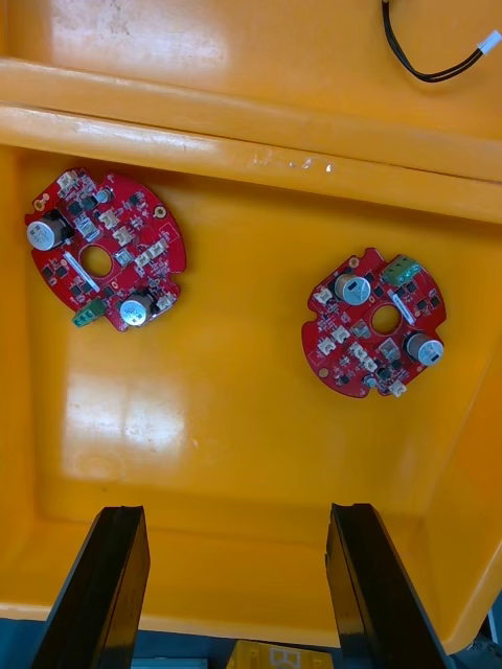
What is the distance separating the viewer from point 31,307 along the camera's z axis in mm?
256

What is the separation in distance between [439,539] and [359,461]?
0.084m

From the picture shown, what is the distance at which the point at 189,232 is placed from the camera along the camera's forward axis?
238mm

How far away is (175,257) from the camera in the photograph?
0.751ft

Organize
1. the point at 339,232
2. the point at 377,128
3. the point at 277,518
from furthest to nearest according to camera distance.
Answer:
the point at 277,518 → the point at 339,232 → the point at 377,128

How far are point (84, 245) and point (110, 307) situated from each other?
0.039 metres

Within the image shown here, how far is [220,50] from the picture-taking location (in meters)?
0.204

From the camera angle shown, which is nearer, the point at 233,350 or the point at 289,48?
the point at 289,48

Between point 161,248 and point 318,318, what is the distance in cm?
9.9

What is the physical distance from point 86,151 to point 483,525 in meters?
0.307

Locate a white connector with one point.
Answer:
(488, 43)

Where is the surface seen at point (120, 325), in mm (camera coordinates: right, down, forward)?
(-74, 1, 252)

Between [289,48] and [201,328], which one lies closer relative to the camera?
[289,48]

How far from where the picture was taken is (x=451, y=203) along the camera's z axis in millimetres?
170

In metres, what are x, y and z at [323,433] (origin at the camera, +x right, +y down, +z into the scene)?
(0.058, 0.077, 0.291)

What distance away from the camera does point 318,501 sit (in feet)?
1.034

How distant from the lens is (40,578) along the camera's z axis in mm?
281

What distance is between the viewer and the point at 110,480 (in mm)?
307
